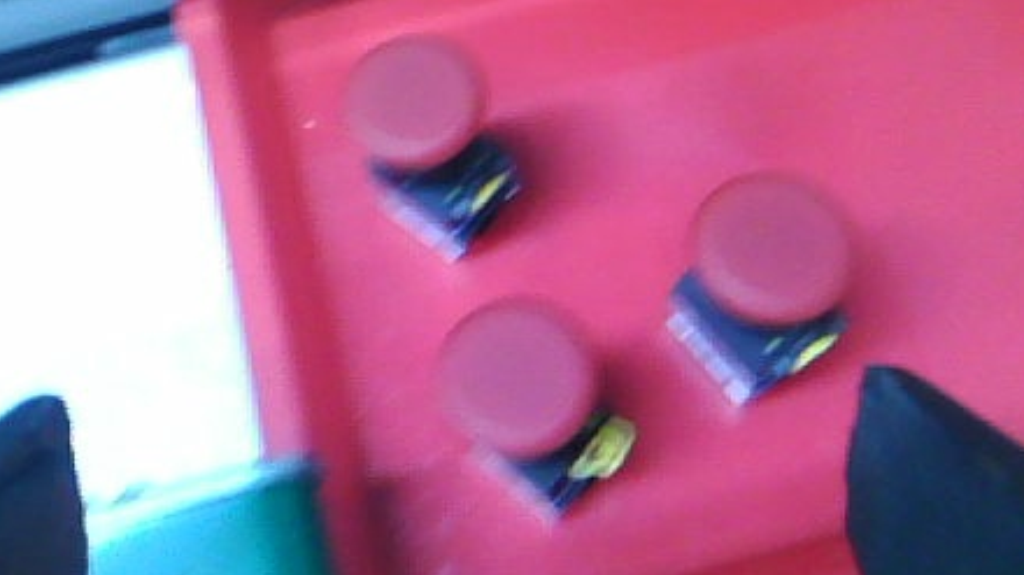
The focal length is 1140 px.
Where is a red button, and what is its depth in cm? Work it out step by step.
Location: (520, 380)
Edge pixels: (482, 308), (553, 450)
Apparent size = sqrt((553 - 482)^2 + (450 - 308)^2) = 159 px
Physical size: about 3.6 cm
Distance from the camera = focal length * physical size / apparent size = 1140 * 3.6 / 159 = 25.8 cm
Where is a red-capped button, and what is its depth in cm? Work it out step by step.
Location: (417, 96)
Edge pixels: (367, 148), (462, 52)
Apparent size = sqrt((462 - 367)^2 + (148 - 52)^2) = 135 px
Physical size: about 3.5 cm
Distance from the camera = focal length * physical size / apparent size = 1140 * 3.5 / 135 = 29.6 cm
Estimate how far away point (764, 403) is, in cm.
32.5
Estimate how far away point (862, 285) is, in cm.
33.7
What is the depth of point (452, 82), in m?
0.29
